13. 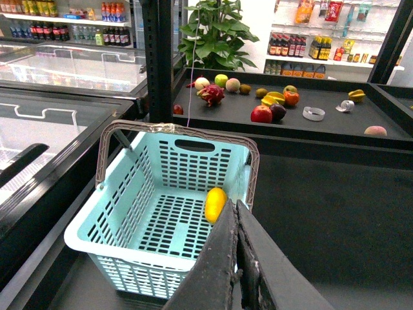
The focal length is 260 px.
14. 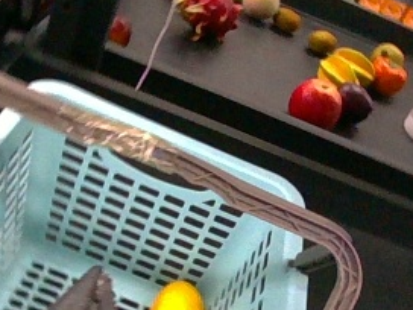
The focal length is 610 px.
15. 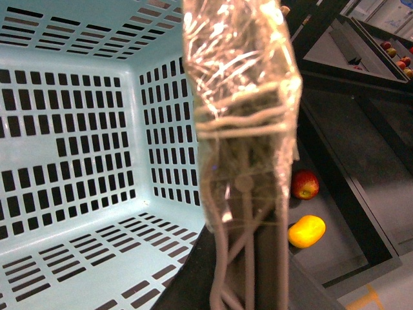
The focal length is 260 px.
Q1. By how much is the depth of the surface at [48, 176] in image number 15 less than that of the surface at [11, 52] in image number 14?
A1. 56.7 centimeters

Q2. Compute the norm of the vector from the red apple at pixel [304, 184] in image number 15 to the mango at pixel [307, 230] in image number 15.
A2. 14.0 centimeters

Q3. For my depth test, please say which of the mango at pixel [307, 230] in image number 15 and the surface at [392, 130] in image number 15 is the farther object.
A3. The surface at [392, 130] in image number 15

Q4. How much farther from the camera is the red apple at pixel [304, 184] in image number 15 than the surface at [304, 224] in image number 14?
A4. 34.9 centimeters

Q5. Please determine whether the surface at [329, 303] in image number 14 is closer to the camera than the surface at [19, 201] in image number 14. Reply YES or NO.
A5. YES

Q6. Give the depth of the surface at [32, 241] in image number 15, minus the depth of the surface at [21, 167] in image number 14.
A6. -30.5 centimeters

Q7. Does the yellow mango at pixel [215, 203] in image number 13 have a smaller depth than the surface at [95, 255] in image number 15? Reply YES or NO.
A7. NO

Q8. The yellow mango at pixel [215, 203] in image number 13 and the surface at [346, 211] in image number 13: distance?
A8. 40.1 centimeters

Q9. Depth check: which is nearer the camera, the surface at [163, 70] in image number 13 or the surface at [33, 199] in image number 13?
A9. The surface at [33, 199] in image number 13

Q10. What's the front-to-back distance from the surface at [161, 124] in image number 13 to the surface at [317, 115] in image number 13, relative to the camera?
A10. 83.3 centimeters

